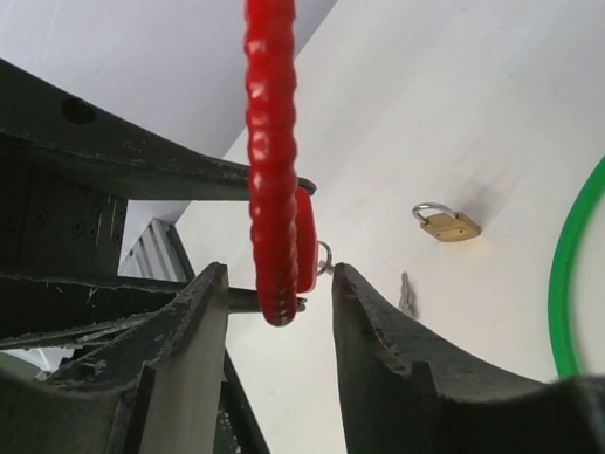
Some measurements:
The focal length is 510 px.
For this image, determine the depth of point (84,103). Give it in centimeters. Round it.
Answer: 14
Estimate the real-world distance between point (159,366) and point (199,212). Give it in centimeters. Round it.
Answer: 70
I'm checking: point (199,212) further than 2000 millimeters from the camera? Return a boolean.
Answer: False
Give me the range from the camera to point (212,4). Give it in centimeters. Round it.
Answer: 71
